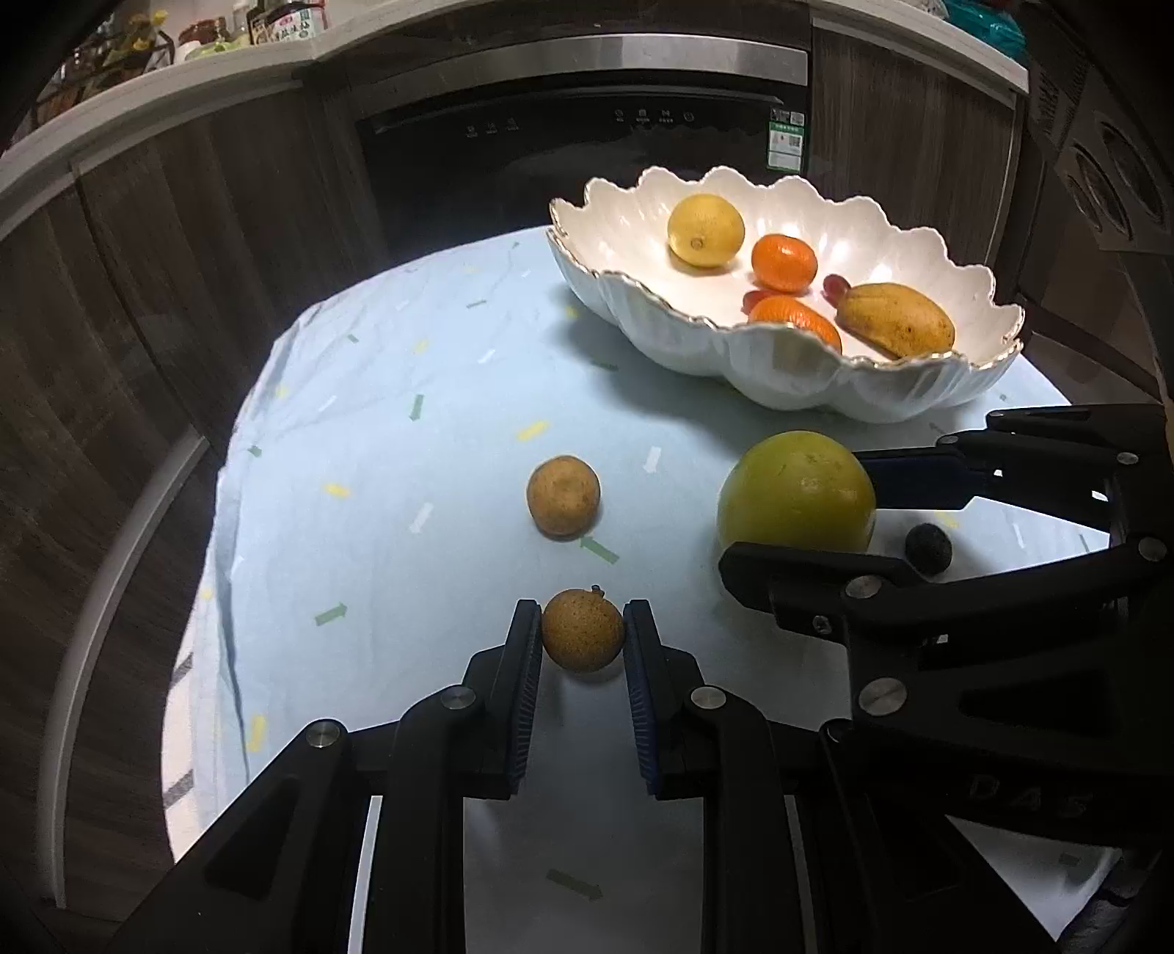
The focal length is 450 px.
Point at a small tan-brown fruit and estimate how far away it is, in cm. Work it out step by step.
Position in the image: (580, 624)
Endpoints: (576, 589), (588, 672)
Size in the image = √((588 − 576)² + (672 − 589)²) = 84 px
Real size ≈ 2.2 cm
Distance = focal length × real size / size in the image = 450 × 2.2 / 84 = 11.8 cm
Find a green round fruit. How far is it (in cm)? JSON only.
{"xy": [797, 488], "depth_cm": 10.2}
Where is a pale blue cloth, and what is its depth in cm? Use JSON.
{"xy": [397, 422], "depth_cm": 20.4}
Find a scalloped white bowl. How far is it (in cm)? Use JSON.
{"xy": [682, 316], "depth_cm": 14.6}
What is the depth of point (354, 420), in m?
0.208
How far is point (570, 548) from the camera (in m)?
0.156
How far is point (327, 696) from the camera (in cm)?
12.3
